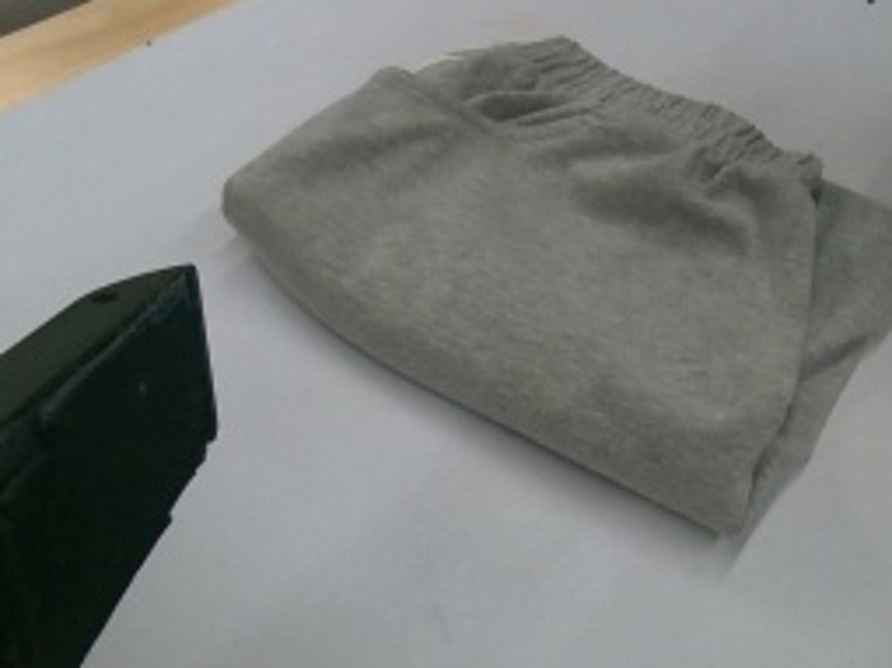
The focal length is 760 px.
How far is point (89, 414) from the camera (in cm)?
6.6
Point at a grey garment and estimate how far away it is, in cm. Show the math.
Location: (557, 236)
Endpoints: (317, 116), (842, 382)
Apparent size = √((842 - 317)² + (382 - 116)²) = 589 px
Real size ≈ 22.2 cm
Distance from the camera = focal length × real size / apparent size = 760 × 22.2 / 589 = 28.6 cm
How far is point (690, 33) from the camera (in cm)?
44.3
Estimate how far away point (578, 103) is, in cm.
33.0
